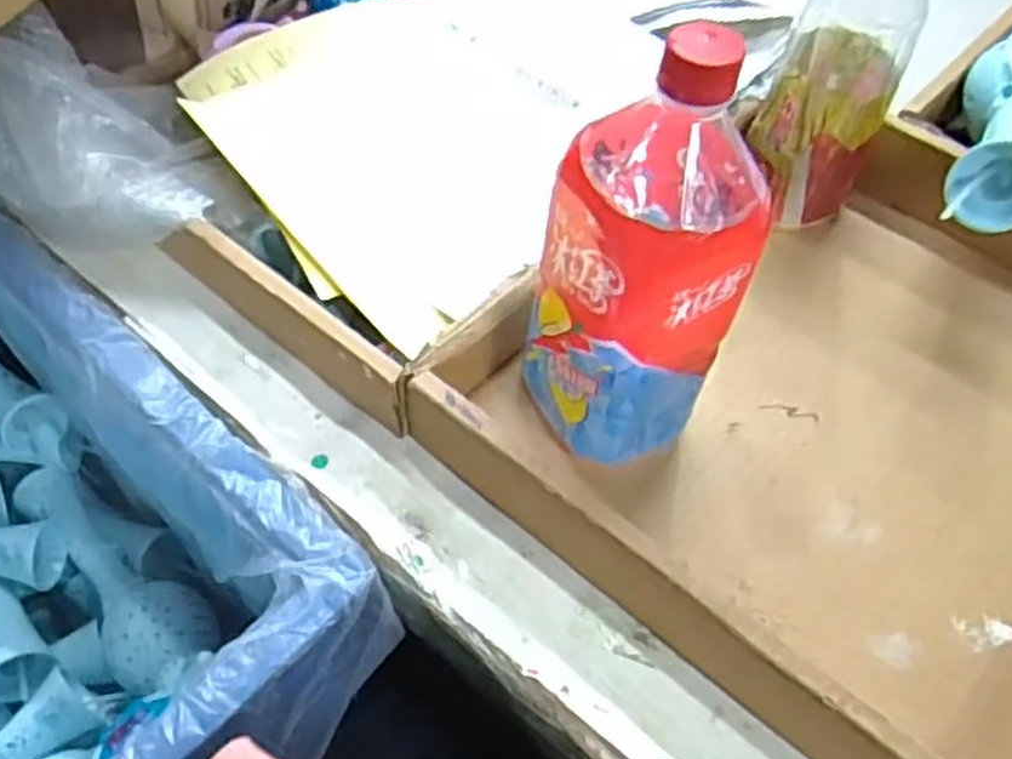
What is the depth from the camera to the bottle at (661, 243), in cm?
42.1
